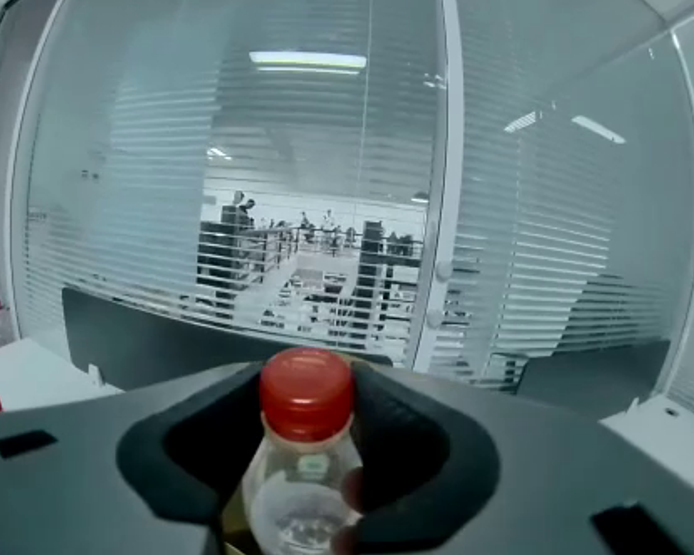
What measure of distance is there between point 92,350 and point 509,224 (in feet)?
3.32

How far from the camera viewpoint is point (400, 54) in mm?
403

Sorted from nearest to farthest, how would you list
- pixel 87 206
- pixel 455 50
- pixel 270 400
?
pixel 270 400 → pixel 455 50 → pixel 87 206

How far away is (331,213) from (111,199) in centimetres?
56.1

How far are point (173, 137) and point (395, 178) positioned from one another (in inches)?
19.68

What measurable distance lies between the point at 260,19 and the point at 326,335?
72.5cm

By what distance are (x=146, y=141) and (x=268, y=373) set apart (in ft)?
2.11

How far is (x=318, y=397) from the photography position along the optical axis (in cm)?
9.4

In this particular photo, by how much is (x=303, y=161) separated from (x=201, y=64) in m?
0.34

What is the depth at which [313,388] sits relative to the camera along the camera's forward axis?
96 mm

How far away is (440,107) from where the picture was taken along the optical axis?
0.42 m

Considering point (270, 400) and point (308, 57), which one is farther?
point (308, 57)

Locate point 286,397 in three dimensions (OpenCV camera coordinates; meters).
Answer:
(-0.022, 0.046, 0.092)

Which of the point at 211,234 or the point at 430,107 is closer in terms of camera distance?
the point at 430,107

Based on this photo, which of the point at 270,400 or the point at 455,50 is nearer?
the point at 270,400

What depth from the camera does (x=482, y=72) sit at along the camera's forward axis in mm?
407

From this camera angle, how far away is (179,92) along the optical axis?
39.6 centimetres

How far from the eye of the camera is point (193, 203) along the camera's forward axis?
1.543ft

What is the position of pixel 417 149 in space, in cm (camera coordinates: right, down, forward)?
(14.4, -24.4, 45.3)

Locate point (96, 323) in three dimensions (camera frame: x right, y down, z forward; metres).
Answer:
(-0.588, 0.136, 0.432)

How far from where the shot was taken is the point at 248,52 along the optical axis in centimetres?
38.4

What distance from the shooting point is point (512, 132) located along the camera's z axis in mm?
440

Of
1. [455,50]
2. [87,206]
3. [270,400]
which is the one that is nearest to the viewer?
[270,400]
